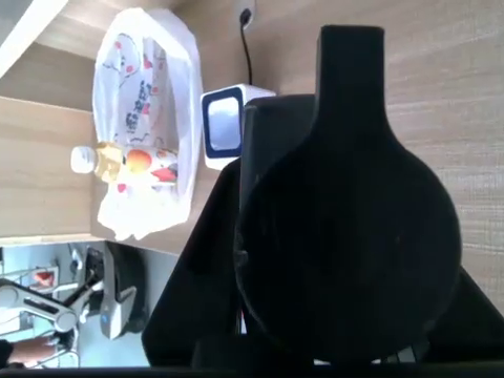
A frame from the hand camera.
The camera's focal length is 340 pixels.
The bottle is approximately 57 mm in width.
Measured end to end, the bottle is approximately 161 mm.
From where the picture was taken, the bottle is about 549 mm away.
